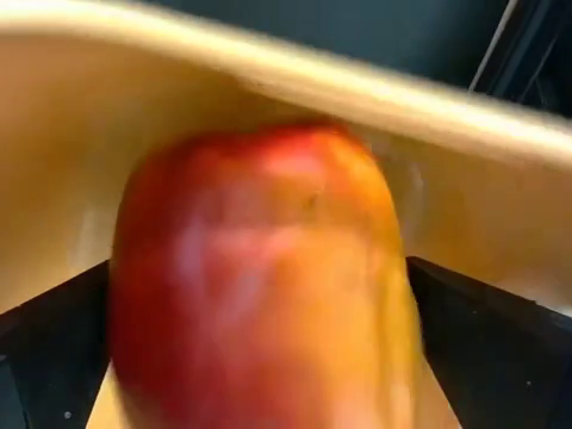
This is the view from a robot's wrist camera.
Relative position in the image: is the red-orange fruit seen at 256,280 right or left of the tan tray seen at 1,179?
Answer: Right
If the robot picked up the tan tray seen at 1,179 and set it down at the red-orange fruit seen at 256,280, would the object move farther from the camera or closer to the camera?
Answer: Closer
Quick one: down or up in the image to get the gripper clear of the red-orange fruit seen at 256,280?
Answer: Down
